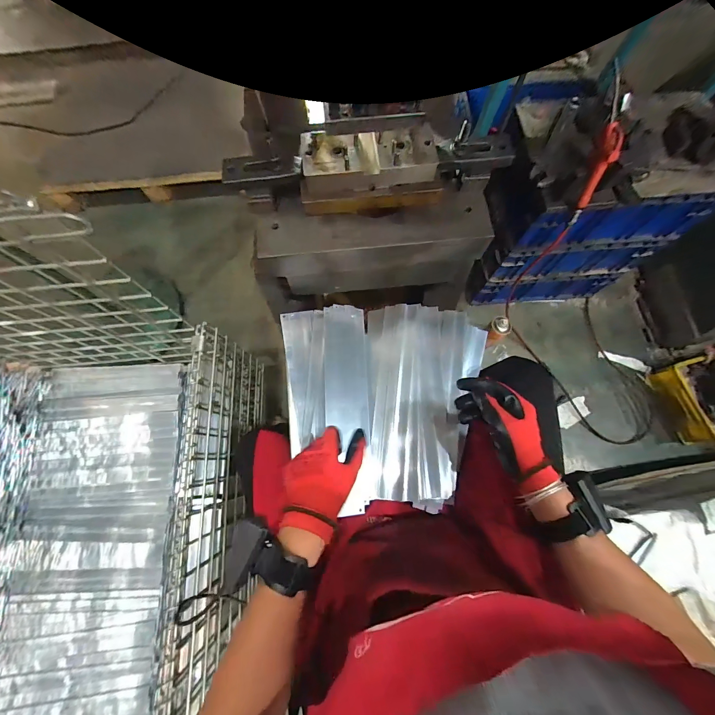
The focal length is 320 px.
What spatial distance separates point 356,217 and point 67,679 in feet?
3.99

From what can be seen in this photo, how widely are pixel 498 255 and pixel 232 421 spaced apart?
0.90 meters

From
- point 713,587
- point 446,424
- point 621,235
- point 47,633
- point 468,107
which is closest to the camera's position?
point 446,424

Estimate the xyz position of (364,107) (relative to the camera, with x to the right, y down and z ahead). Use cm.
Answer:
(0.8, -29.6, 38.3)

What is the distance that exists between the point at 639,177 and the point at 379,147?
0.70m

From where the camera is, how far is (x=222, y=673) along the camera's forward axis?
0.971 ft

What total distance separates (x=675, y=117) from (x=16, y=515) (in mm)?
1855

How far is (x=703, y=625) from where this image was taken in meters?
0.62

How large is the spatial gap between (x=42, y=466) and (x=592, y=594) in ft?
3.62

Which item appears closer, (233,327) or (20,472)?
(20,472)

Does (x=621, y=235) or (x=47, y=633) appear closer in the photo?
(x=47, y=633)

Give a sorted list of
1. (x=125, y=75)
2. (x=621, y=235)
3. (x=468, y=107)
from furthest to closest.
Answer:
(x=125, y=75), (x=468, y=107), (x=621, y=235)

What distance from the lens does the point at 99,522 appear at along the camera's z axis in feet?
2.94

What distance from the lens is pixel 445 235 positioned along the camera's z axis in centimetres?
51.2

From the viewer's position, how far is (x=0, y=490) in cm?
69.2

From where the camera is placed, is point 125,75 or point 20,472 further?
point 125,75

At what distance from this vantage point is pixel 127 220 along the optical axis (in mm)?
1346

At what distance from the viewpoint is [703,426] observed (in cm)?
100.0

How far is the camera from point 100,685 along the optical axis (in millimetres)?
810

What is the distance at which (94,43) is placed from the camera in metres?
1.44

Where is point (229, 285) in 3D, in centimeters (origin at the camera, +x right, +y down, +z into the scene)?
(-50.0, -28.0, 126.8)

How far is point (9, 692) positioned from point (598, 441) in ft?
5.30

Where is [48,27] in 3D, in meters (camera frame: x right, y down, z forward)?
(-1.276, -1.362, 1.341)
